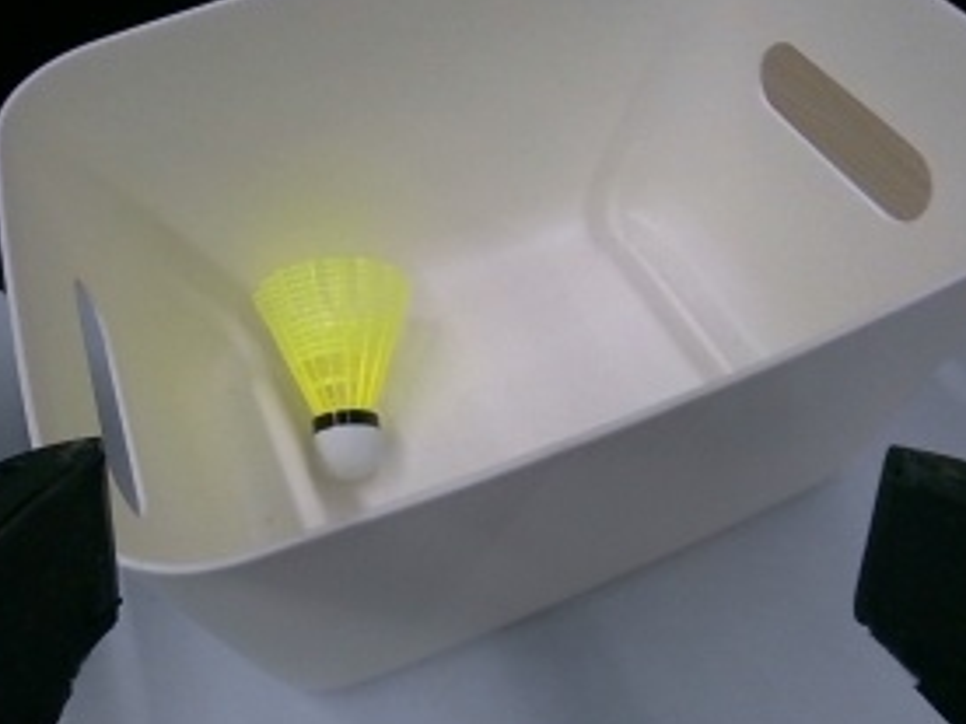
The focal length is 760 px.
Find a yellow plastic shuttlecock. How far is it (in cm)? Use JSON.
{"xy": [334, 299], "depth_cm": 32.2}
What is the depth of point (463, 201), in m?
0.336
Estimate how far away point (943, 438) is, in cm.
30.0
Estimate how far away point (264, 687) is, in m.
0.271
